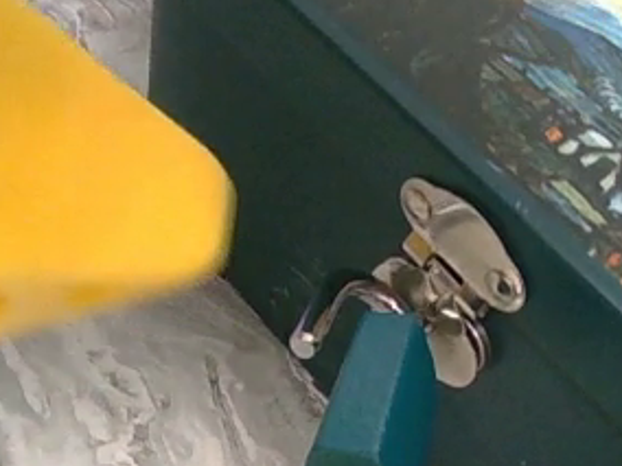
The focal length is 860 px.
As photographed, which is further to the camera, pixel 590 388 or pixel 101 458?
pixel 101 458

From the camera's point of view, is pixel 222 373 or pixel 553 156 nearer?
pixel 553 156

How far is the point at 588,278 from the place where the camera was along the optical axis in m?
0.101

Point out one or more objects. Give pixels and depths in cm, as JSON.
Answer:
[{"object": "hasp", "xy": [456, 254], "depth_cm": 11.5}, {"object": "padlock", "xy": [369, 427], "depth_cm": 8.9}, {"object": "shackle", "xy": [329, 307], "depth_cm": 14.5}]

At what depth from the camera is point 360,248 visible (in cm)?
13.7

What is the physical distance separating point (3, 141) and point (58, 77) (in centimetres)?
1.1

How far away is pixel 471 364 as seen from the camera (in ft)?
0.407

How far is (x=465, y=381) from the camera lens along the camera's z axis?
0.127m

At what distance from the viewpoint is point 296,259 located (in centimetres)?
15.5

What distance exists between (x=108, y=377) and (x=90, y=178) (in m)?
0.083

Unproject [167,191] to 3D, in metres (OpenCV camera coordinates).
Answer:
(-0.016, -0.004, 0.093)

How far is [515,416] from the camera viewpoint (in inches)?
4.92

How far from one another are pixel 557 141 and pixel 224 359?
8.4 centimetres

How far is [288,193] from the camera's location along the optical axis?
147 mm

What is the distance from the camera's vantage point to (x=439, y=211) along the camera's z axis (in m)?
0.116

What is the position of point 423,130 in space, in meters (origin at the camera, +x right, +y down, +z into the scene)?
(0.015, -0.013, 0.113)

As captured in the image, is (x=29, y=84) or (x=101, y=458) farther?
(x=101, y=458)

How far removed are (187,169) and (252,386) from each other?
80mm
